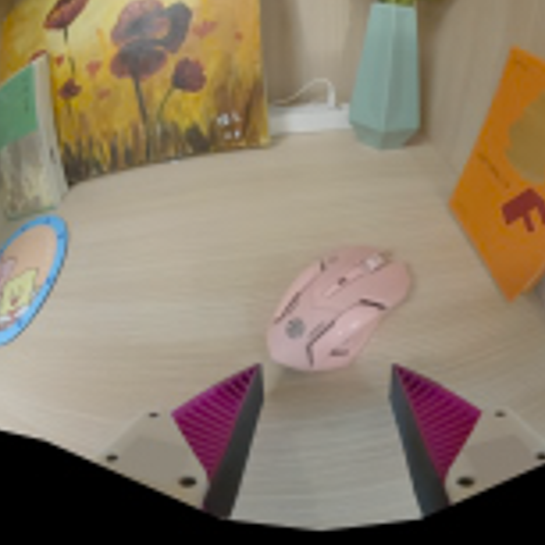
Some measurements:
Length of the straight line joining point (154, 19) and point (418, 215) (centimetres)?

40.0 cm

Not the pixel distance, the real one: how far is point (308, 290) from point (311, 350) (centimetres)?

4.1 cm

Say which is nearer to the lens: point (194, 422) or point (311, 350).

Point (194, 422)

I'd like the distance from the camera to point (418, 215). (in centimetres)

29.1 cm

Tell me how far it is between point (429, 80) and point (194, 422). (in centimetres)

46.5 cm

